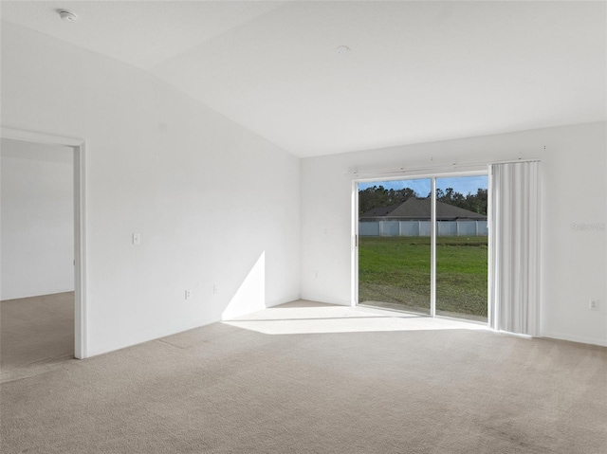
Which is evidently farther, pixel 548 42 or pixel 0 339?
pixel 0 339

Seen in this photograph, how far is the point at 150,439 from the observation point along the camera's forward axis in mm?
2398

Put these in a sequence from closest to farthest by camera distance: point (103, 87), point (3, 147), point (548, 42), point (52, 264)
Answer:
point (548, 42) → point (103, 87) → point (3, 147) → point (52, 264)

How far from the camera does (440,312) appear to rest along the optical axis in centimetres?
540

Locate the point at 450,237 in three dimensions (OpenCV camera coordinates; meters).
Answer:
(2.02, 0.14, 5.31)

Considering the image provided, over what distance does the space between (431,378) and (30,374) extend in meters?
3.46

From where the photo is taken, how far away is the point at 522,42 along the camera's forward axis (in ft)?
9.99

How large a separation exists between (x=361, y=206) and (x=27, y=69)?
440 centimetres

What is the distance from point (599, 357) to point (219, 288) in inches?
168

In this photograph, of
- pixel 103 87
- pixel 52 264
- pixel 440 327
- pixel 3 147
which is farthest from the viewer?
pixel 52 264

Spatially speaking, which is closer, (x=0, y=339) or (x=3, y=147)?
(x=0, y=339)

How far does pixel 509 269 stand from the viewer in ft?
15.0

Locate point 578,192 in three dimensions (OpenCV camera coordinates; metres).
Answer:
(3.00, -0.37, 4.25)

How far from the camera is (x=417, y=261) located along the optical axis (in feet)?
18.8

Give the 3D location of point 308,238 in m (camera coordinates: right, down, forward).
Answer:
(0.09, 0.19, 6.55)

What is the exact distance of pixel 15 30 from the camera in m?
3.25

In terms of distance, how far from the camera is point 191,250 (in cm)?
482

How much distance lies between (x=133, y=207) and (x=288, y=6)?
2.57 m

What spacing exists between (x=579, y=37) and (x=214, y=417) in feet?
12.6

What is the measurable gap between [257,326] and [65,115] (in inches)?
123

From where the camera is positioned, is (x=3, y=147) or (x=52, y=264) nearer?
(x=3, y=147)

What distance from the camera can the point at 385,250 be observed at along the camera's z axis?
6.09 meters

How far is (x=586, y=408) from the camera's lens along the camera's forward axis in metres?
2.78
